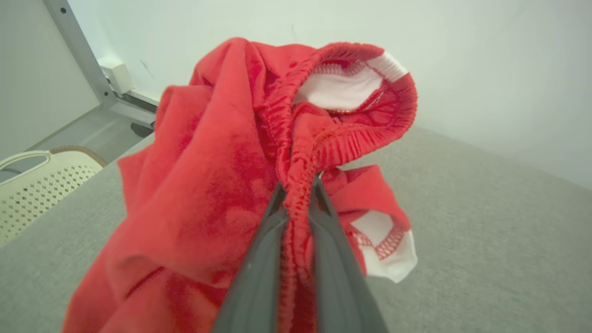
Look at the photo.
the metal frame leg at [83, 56] depth value (cm):
52.9
pixel [434, 225] camera distance (cm):
19.1
pixel [397, 183] depth value (cm):
22.4
pixel [182, 31] distance to camera (cm):
47.2
range to pixel [480, 281] (cm):
16.1
depth of pixel [399, 309] (cm):
14.2
